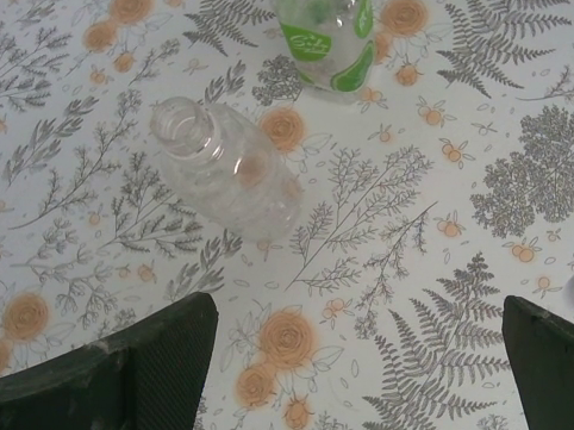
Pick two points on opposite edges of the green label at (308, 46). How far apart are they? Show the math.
Real size ≈ 3.0 cm
Edge pixels: (288, 40), (328, 52)
Size in the image = √((328 - 288)² + (52 - 40)²) = 42 px
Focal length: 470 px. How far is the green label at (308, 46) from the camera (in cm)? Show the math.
Depth = focal length × real size / size in the image = 470 × 3.0 / 42 = 33.6 cm
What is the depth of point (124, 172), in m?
0.399
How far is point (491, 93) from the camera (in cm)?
38.4
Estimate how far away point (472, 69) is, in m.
0.389
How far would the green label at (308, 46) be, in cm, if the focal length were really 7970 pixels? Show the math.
Depth = focal length × real size / size in the image = 7970 × 3.0 / 42 = 569.3 cm
